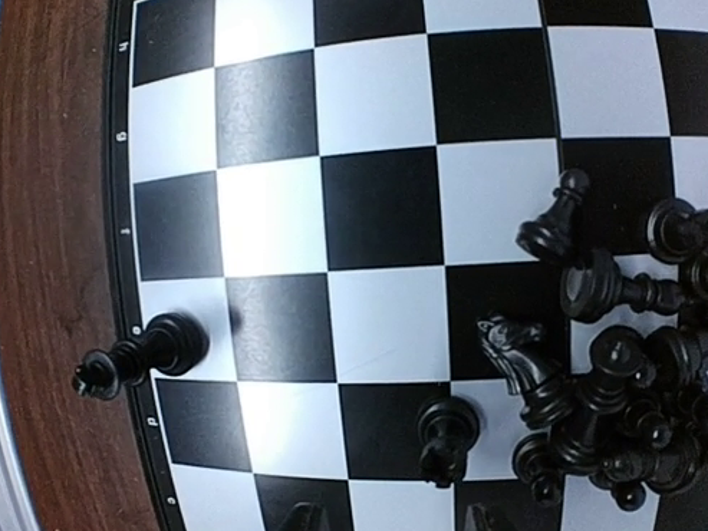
What's the depth to point (12, 162)?
(A) 18cm
(B) 12cm
A

Does point (138, 503) appear closer to the camera than point (355, 109) in this picture?
(A) Yes
(B) No
B

Checking: how far is point (79, 81) from point (488, 236)?
(A) 11cm
(B) 8cm
(C) 17cm
C

What is the Euclidean distance between point (430, 274) and point (160, 238)?
(A) 18cm
(B) 38cm
(C) 4cm
(D) 8cm
D

